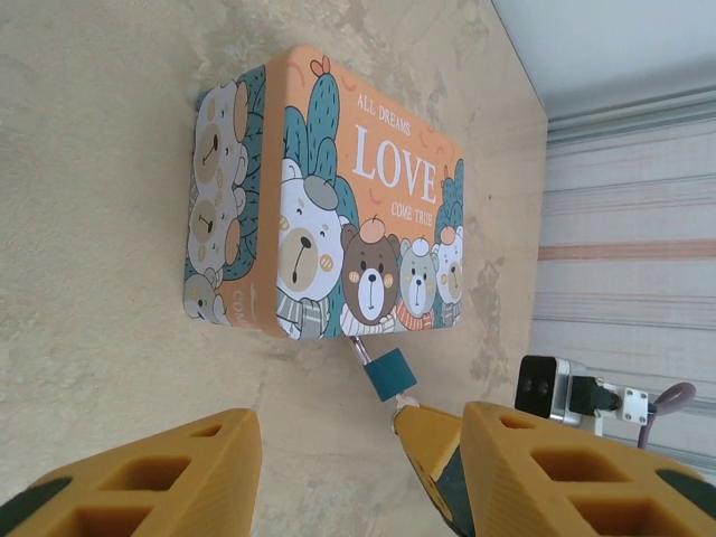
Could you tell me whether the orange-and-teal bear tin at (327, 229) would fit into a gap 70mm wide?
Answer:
no
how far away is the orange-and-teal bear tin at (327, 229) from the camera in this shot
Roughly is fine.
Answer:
8in
